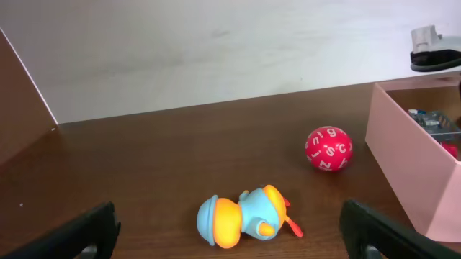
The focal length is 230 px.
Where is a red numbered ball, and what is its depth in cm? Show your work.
Location: (328, 143)
Edge pixels: (305, 148), (351, 148)
Span in the image = 351 - 305 = 46 px
Actual span ≈ 6.1 cm
Distance = focal length · actual span / span in the image = 230 · 6.1 / 46 = 30.5 cm
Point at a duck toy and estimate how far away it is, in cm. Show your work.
Location: (255, 216)
Edge pixels: (196, 224), (286, 210)
Span in the image = √((286 - 196)² + (224 - 210)²) = 91 px
Actual span ≈ 10.2 cm
Distance = focal length · actual span / span in the image = 230 · 10.2 / 91 = 25.8 cm
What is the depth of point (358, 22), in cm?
53.3
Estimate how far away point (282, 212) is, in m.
0.26
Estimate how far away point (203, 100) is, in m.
0.64
